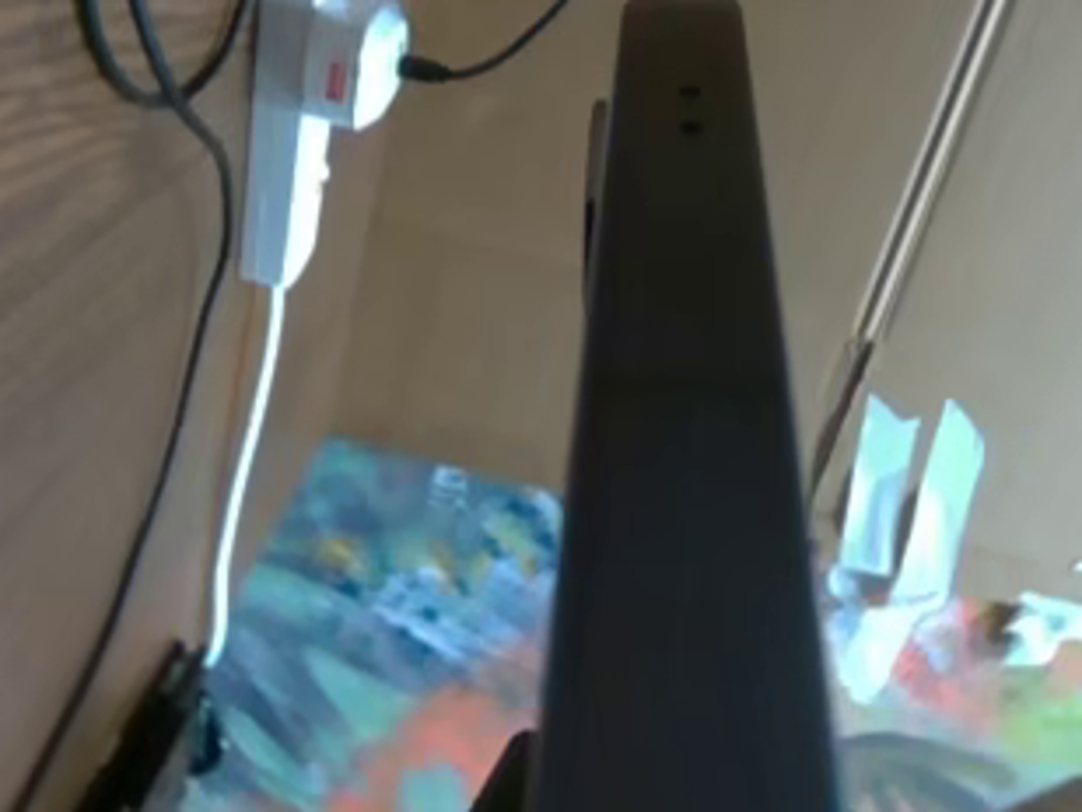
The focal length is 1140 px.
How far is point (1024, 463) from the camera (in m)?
1.072
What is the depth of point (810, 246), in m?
0.974
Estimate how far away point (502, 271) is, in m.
0.984
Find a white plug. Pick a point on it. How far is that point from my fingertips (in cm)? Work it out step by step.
Where the fingertips would meet: pixel (583, 789), depth ≈ 9.5 cm
White plug: pixel (330, 29), depth ≈ 49.1 cm
Ahead = object depth - fingertip depth = 49.1 - 9.5 = 39.6 cm
Right of the fingertips ≈ -11.3 cm
Down from the fingertips ≈ -18.8 cm
Total distance = √(ahead² + right² + down²) = √(39.6² + (-11.3)² + (-18.8)²) = 45.3 cm
